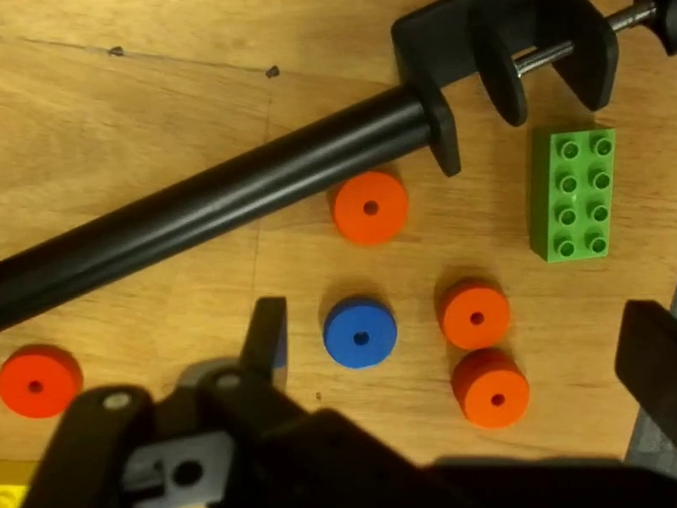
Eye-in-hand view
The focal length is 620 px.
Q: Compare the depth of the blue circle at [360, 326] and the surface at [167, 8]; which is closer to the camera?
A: It looks like the surface at [167, 8] is nearer.
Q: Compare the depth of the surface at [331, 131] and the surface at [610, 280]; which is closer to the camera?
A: It looks like the surface at [331, 131] is nearer.
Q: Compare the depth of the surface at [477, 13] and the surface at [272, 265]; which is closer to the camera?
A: It looks like the surface at [477, 13] is nearer.
